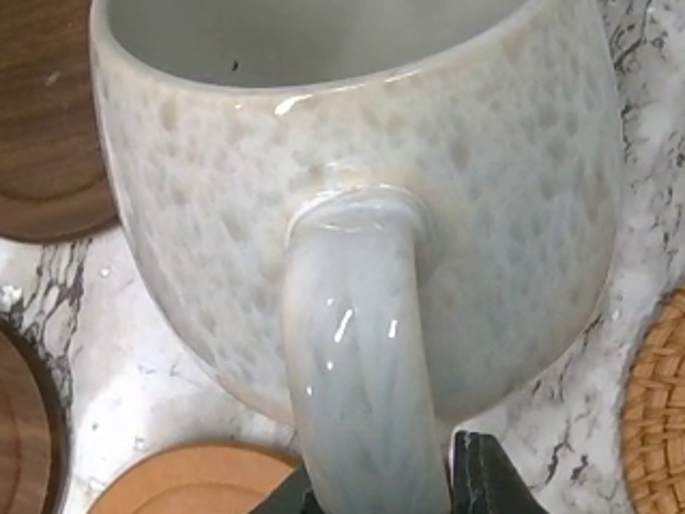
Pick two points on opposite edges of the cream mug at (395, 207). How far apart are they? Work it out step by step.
Real span ≈ 8.2 cm
Opposite edges: (140, 271), (621, 151)
Span in pixels = √((621 − 140)² + (271 − 151)²) = 496 px
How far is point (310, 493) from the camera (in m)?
0.112
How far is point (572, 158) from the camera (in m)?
0.131
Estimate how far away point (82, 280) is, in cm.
23.1
